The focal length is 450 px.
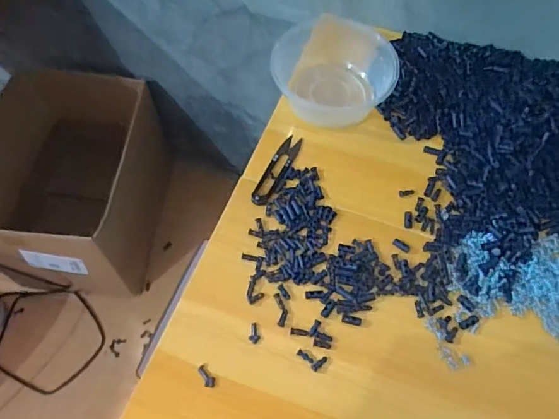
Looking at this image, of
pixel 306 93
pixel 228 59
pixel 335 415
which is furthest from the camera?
pixel 228 59

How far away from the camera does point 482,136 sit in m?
0.507

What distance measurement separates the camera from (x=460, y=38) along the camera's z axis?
1.985 ft

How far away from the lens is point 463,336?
425 mm

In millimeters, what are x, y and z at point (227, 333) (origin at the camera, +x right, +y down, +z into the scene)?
(-49, 117, 428)

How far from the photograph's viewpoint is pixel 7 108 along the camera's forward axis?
0.849 meters

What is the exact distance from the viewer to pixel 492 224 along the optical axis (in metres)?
0.466

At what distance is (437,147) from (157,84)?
0.646 meters

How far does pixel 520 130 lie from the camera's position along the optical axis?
1.616 ft

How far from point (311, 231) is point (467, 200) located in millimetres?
170

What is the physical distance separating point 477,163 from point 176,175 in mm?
745

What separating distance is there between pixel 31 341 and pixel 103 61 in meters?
0.594

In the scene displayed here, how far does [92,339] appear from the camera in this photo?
0.928 metres

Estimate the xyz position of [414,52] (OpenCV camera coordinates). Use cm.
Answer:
(17.5, -20.2, 58.7)

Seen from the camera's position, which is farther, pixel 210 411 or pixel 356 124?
pixel 356 124

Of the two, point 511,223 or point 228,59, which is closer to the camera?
point 511,223

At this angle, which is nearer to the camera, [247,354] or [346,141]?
[247,354]

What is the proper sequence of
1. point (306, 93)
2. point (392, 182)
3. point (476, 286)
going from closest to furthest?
point (476, 286) → point (392, 182) → point (306, 93)

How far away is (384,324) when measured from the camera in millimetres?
430

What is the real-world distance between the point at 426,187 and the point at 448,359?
18.5cm

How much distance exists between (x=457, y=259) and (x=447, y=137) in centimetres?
15.3

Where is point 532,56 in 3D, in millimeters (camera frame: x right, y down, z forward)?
(327, -198, 589)

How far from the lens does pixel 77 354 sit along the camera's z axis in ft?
3.011
